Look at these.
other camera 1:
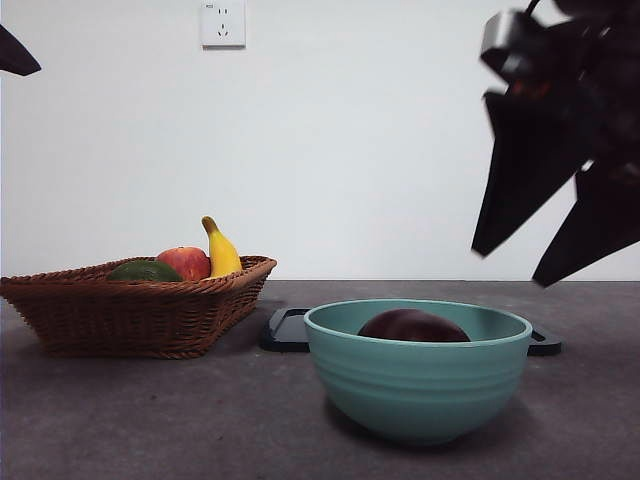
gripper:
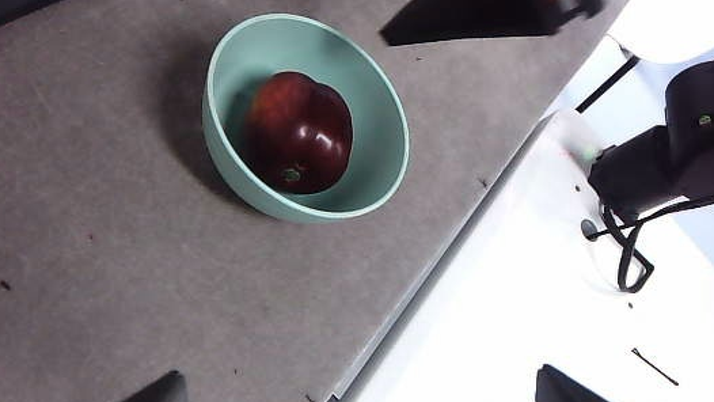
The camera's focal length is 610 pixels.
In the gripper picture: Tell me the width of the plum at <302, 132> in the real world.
Close to 6 cm.
